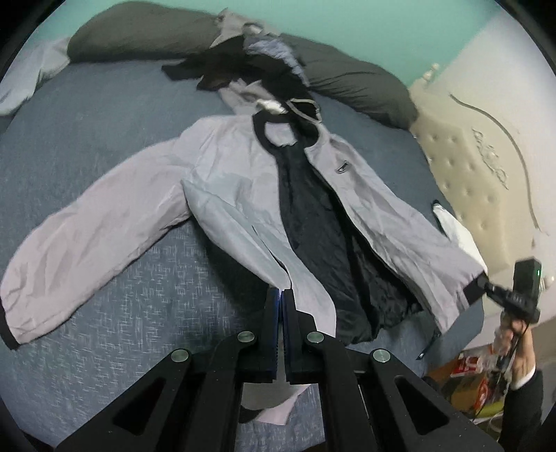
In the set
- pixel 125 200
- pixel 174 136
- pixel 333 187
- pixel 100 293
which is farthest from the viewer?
pixel 333 187

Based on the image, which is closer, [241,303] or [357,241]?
[241,303]

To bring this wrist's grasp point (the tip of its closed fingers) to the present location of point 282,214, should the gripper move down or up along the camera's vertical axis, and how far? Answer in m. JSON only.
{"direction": "up", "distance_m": 0.078}

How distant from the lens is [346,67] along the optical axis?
29.78 inches

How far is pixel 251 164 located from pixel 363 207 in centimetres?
28.1

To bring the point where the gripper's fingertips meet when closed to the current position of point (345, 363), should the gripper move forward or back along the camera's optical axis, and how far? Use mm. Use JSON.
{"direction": "back", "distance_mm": 70}

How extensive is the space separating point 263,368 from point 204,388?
0.85 inches

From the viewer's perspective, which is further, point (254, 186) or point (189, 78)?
point (189, 78)

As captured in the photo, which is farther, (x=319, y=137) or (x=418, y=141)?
(x=418, y=141)

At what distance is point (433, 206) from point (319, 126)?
64.4cm

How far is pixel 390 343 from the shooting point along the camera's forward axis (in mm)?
402

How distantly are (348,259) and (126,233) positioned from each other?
1.420ft

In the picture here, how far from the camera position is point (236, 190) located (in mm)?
378

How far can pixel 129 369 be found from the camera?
202 millimetres

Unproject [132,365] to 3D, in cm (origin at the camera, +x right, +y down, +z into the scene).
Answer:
(-20.8, 18.4, 20.7)

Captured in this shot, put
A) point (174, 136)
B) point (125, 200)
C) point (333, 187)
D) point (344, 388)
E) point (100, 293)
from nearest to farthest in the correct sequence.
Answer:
point (344, 388) → point (100, 293) → point (125, 200) → point (174, 136) → point (333, 187)

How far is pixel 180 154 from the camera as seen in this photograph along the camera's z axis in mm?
369

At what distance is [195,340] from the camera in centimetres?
27.0

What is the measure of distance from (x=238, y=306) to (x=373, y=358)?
0.927 ft

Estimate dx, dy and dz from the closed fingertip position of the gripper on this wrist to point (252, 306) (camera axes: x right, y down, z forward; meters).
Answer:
(-0.043, 0.078, 0.199)

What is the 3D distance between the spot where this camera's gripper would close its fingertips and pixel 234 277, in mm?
221

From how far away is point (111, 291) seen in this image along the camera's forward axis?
0.772 ft

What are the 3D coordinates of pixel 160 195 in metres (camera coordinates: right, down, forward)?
(-0.200, -0.068, 0.318)

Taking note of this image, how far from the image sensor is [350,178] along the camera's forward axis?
54.1 centimetres

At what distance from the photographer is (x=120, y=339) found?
215 mm

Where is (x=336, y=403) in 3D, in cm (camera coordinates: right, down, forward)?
(1.6, 4.6, 4.5)

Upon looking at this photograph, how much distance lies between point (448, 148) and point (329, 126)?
0.763 metres
